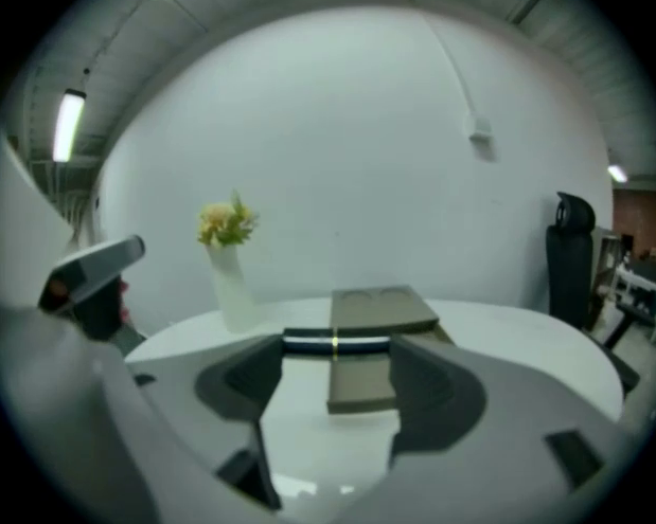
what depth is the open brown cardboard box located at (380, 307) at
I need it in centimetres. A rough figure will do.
Approx. 37 cm

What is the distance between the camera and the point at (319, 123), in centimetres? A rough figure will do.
Approx. 43 cm

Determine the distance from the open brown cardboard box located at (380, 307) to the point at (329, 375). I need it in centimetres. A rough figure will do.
Approx. 20 cm

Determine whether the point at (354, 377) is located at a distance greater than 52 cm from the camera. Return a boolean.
False

